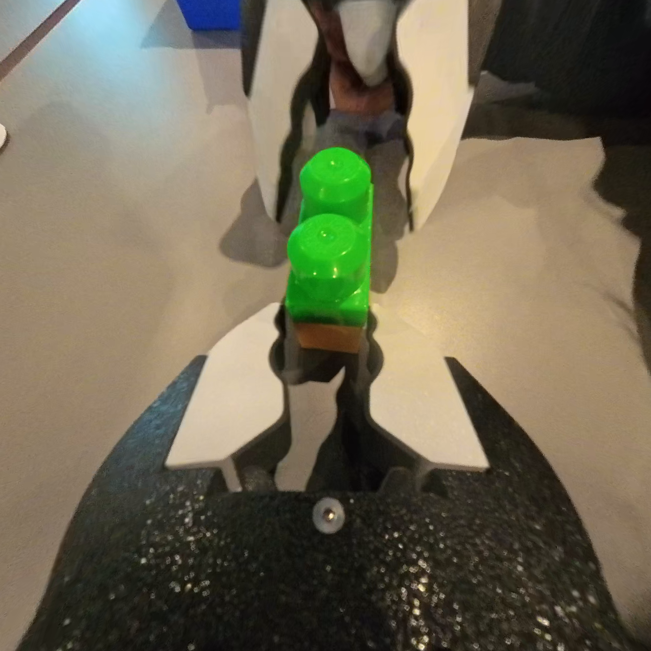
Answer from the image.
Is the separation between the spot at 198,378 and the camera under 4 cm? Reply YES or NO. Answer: NO
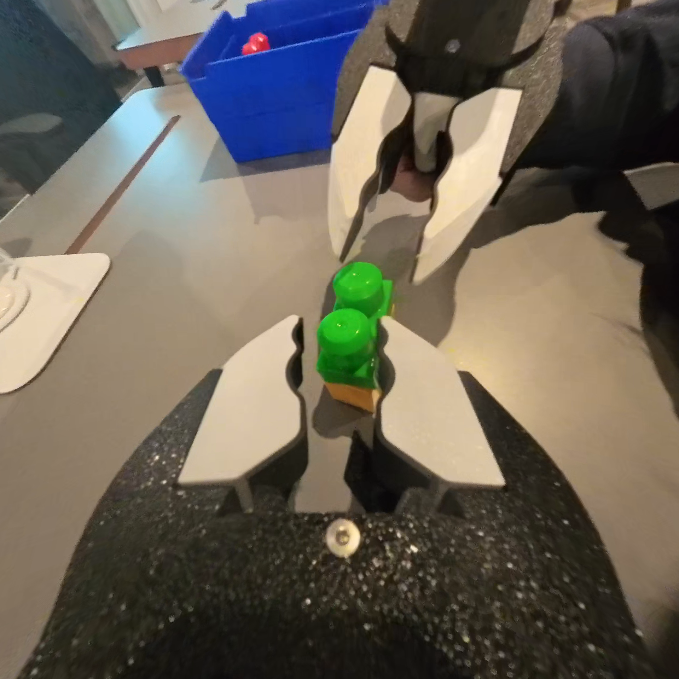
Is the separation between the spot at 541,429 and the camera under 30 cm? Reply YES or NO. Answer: YES
